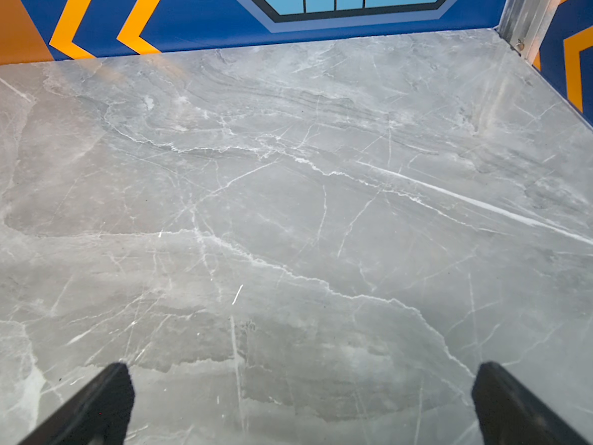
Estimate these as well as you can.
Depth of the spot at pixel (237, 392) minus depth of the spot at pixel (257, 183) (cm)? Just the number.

-7.9

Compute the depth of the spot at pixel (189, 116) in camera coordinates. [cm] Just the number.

30.9

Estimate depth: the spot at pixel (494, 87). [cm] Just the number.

30.2

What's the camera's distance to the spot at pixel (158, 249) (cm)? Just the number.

22.5

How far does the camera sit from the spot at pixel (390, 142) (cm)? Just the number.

26.9

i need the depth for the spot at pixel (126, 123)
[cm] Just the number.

30.8

